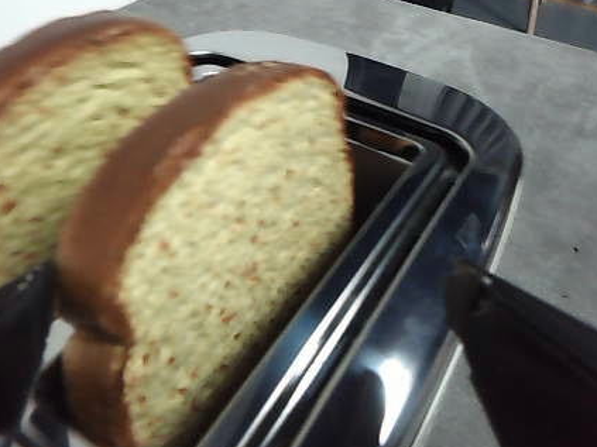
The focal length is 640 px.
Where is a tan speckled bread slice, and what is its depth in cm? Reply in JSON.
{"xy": [209, 222], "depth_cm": 14.5}
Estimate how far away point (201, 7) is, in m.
0.785
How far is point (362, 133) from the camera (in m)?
0.229
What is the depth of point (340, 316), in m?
0.156
